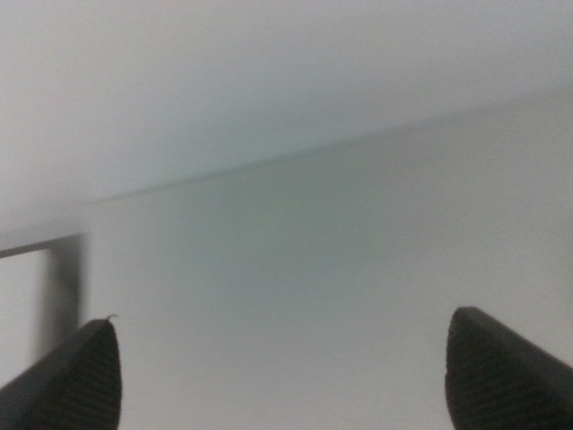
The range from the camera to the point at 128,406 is 529 millimeters.
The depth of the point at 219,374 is 536 millimeters.
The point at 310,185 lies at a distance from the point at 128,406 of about 318 millimeters.
